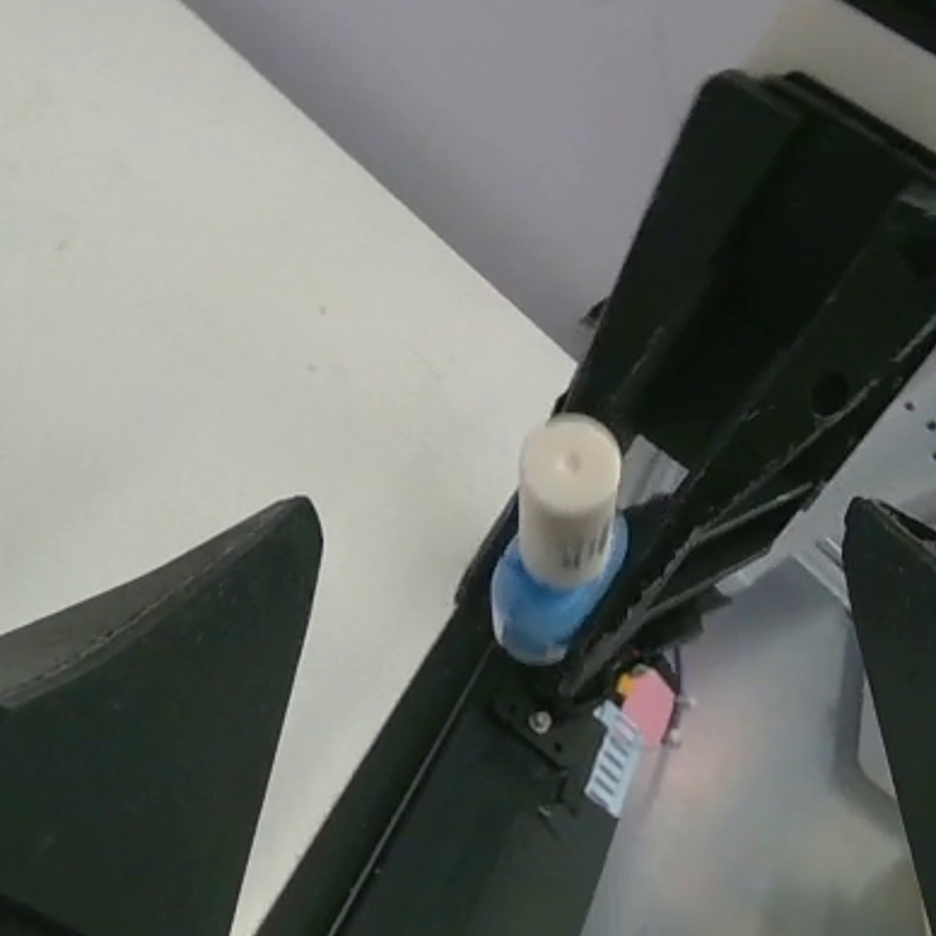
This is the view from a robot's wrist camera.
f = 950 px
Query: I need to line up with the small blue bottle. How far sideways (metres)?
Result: left: 0.002
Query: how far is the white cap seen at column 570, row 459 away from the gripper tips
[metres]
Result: 0.013
